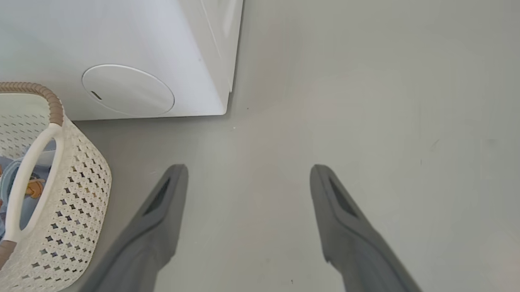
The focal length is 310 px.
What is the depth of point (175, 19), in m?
0.27
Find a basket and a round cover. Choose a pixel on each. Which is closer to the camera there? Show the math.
Basket: pixel (74, 174), depth ≈ 31.0 cm
Round cover: pixel (127, 89), depth ≈ 36.6 cm
Comparison: 31.0 < 36.6
Closer to the camera: basket
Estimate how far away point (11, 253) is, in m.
0.23
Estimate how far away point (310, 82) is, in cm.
41.9
